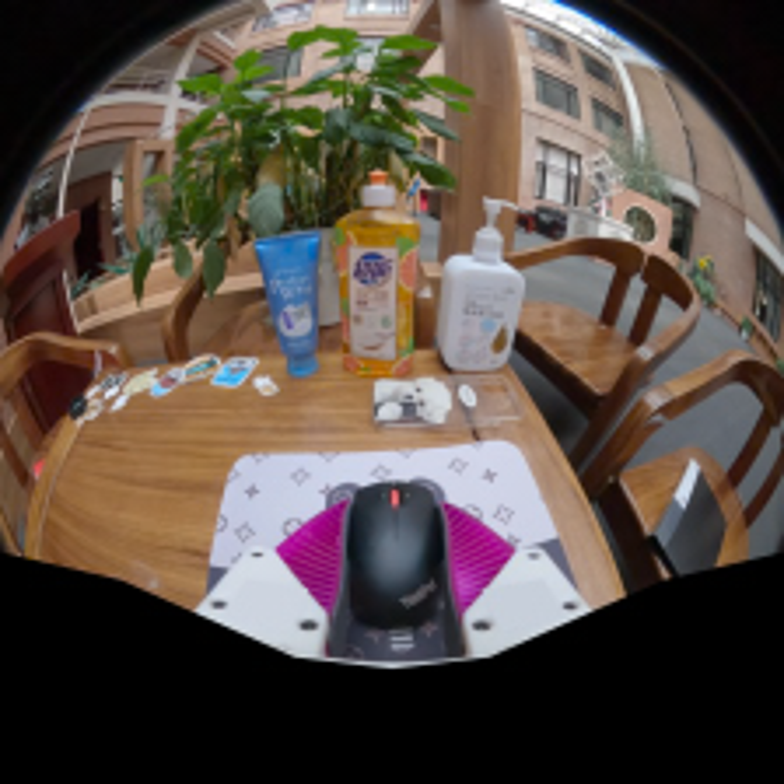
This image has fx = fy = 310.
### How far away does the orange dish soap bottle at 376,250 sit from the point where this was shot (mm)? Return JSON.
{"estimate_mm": 260}

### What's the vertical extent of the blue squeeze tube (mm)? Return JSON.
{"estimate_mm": 152}

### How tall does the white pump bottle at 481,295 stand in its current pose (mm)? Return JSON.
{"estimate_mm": 152}

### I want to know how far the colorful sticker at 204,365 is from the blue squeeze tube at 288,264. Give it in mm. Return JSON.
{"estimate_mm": 203}

